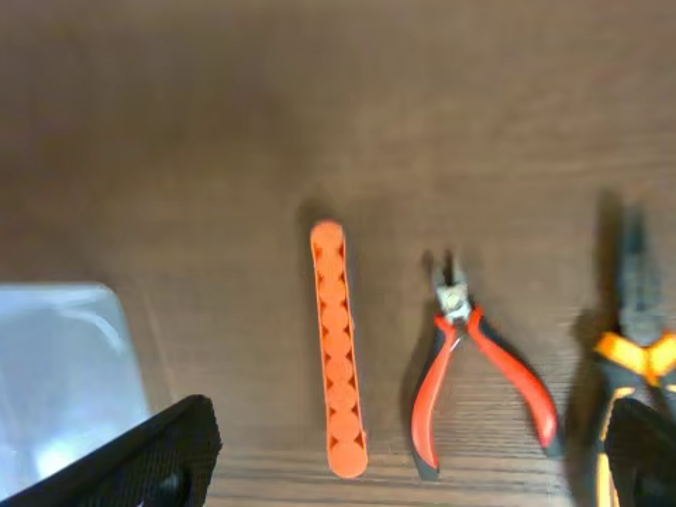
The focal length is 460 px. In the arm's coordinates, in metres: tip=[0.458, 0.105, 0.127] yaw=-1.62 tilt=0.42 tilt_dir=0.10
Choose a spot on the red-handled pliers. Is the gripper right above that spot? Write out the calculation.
Red-handled pliers: at (462, 318)
Where the gripper would land: (426, 318)
Error right in the image: about 0.018 m
Error up in the image: about 0.000 m
Image right, in the arm's axes = (cos(yaw), sin(yaw)) = (cos(-1.62), sin(-1.62)) = (-0.049, -0.999)
Image up, in the arm's axes = (-sin(yaw), cos(yaw)) = (0.999, -0.049)
Move = error right * image right + error up * image up = 0.018 * (-0.049, -0.999) + 0.000 * (0.999, -0.049) = (-0.001, -0.018) m
Target = tip + move = (0.458, 0.105) + (-0.001, -0.018) = (0.457, 0.087) m
Length of the move = sqrt((-0.001)^2 + (-0.018)^2) = 0.018 m
Lined up (within 0.02 m)? 0.018 < 0.02, so yes
